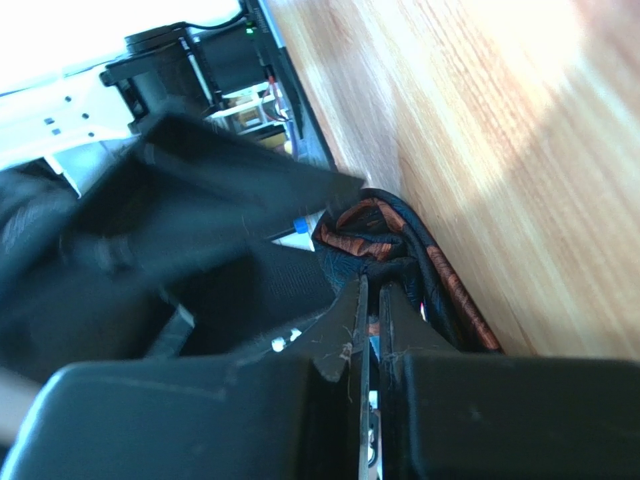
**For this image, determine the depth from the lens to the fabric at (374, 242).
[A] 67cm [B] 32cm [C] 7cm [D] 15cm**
D

